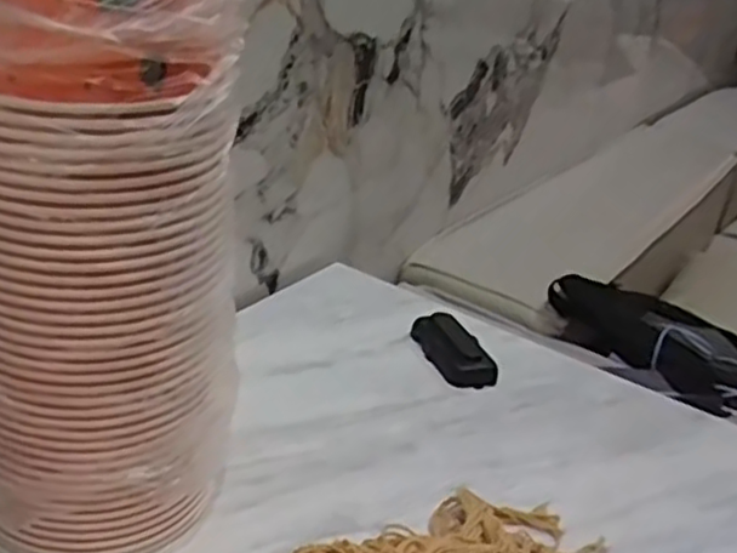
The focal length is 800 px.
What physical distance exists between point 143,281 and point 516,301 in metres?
0.70

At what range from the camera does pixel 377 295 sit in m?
0.88

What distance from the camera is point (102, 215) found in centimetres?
40.7

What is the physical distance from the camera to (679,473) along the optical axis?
681 millimetres

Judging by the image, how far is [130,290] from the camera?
0.43 m

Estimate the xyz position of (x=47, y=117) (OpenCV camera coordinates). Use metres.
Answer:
(-0.153, -0.076, 0.375)

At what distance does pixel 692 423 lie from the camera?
0.75m

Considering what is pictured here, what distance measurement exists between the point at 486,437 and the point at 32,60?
484 millimetres

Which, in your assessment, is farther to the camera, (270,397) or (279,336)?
(279,336)

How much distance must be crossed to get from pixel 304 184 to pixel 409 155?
22.7cm

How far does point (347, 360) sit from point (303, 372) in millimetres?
53

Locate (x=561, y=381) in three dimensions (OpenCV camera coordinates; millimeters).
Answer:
(184, 100, 776)

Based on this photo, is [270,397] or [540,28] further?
[540,28]

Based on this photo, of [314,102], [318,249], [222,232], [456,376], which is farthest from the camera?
[318,249]

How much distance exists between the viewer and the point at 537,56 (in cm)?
132.8

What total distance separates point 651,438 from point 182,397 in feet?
1.44

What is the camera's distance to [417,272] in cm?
112.3

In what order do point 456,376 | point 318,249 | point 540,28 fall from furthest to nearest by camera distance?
point 540,28 → point 318,249 → point 456,376

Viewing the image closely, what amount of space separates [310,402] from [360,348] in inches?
4.29

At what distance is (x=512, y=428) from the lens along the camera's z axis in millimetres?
714

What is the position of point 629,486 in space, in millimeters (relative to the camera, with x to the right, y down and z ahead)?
(212, 171, 663)

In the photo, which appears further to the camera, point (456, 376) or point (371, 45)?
point (371, 45)

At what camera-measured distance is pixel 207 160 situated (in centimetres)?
43.4
